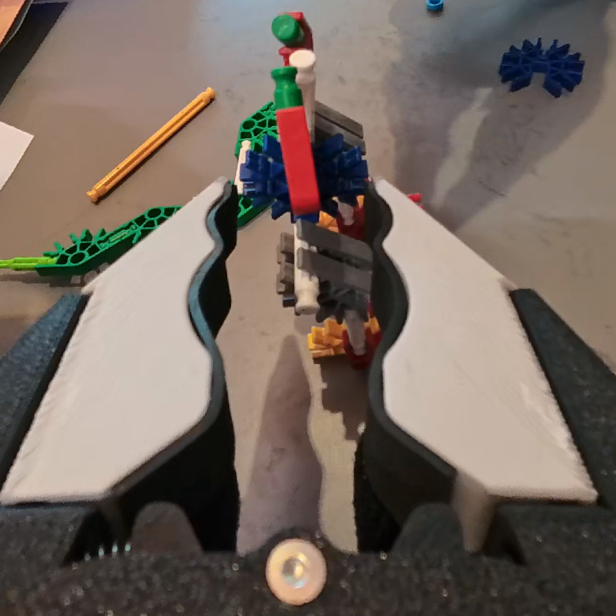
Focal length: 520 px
> Which object lies further away from the lens, the grey tabletop at (593,323) or the small construction-toy assembly at (307,203)?
the grey tabletop
> How far from the camera would you say the surface at (448,224) is?
approximately 215 mm
> Depth-wise, the surface at (498,554) or the surface at (607,95): which comes first?
the surface at (498,554)
